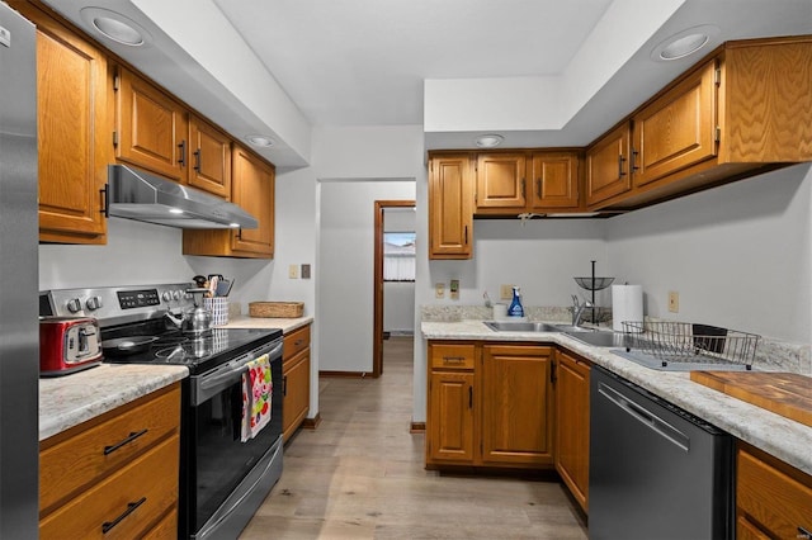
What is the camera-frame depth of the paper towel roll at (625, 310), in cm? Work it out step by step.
Opposite edges: (622, 284), (622, 331)
Real span across the line of sight ≈ 27.7 cm
Span in pixels = 331 − 284 = 47 px
Focal length ≈ 390 px
Distance = focal length × real span ÷ span in pixels = 390 × 27.7 ÷ 47 = 229.9 cm
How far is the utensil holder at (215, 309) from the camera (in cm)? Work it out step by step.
Opposite edges: (216, 296), (216, 326)
Real span across the line of sight ≈ 19.4 cm
Span in pixels = 326 − 296 = 30 px
Distance = focal length × real span ÷ span in pixels = 390 × 19.4 ÷ 30 = 252.2 cm
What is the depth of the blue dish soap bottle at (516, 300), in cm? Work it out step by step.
Opposite edges: (516, 286), (515, 317)
Real span across the line of sight ≈ 23.5 cm
Span in pixels = √((516 − 515)² + (317 − 286)²) = 31 px
Distance = focal length × real span ÷ span in pixels = 390 × 23.5 ÷ 31 = 295.6 cm
